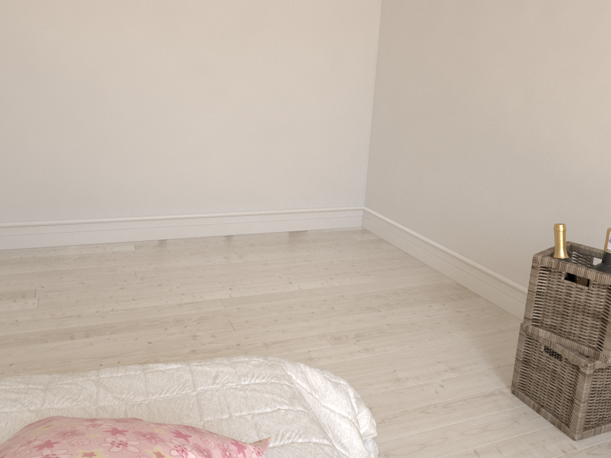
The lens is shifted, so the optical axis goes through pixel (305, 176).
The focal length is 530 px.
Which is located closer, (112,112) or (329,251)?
(112,112)

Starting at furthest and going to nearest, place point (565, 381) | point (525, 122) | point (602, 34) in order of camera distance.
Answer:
point (525, 122), point (602, 34), point (565, 381)

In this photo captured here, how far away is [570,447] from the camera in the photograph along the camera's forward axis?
161 cm

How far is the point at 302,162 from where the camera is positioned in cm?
358

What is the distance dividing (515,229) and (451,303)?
1.57ft

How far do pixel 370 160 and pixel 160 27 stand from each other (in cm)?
166

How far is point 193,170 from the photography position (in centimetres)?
330

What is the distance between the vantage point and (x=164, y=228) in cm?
329

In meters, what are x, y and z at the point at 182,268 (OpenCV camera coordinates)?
(-0.66, 0.50, 2.85)

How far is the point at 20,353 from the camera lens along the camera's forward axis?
1.93 m

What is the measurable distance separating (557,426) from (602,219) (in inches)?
32.9

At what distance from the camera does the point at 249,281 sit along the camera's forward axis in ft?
8.94

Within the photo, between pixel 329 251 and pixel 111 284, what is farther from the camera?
pixel 329 251

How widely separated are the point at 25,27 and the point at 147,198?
1.14m

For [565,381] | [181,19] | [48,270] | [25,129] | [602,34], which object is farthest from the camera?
[181,19]

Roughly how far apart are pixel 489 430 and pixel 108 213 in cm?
238

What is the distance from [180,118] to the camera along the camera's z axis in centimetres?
321

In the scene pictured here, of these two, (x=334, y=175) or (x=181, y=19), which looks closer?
(x=181, y=19)

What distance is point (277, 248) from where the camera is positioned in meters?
3.26

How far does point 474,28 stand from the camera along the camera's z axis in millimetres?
2748

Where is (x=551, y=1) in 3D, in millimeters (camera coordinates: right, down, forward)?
(1074, -764, 2303)

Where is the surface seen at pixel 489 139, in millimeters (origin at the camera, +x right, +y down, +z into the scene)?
(931, -186, 2664)

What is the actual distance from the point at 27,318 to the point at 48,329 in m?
0.15
